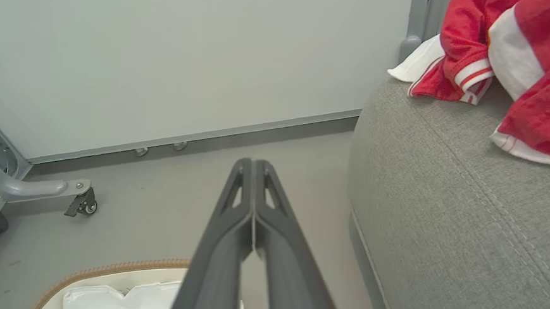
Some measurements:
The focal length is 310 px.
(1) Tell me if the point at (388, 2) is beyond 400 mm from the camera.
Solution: yes
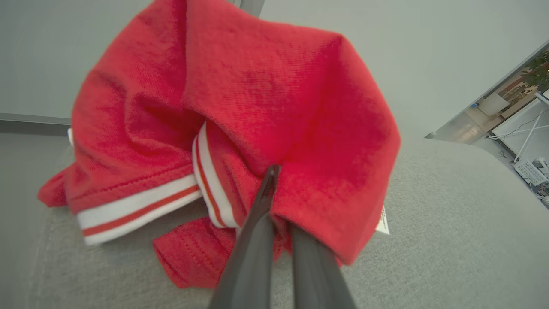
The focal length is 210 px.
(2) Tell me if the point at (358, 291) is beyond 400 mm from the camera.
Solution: no
